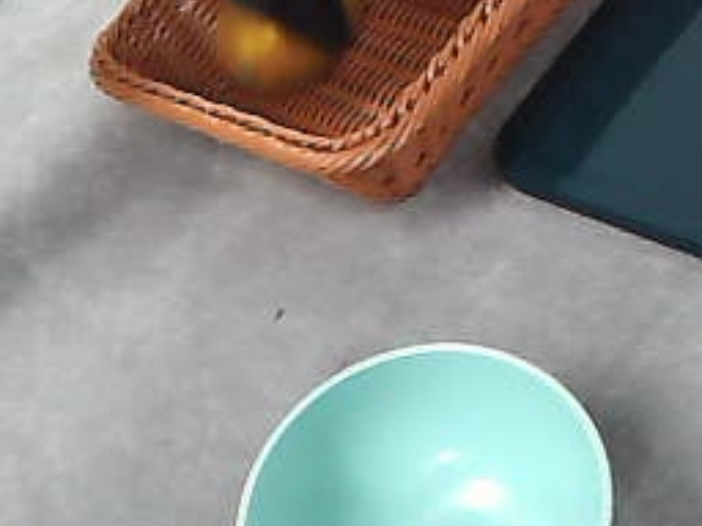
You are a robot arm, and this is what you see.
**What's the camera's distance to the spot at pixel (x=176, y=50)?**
605 millimeters

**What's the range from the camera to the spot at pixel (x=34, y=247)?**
606 millimeters

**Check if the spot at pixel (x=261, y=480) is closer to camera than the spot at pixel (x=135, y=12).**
Yes

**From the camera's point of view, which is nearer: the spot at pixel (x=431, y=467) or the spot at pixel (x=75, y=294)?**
The spot at pixel (x=431, y=467)

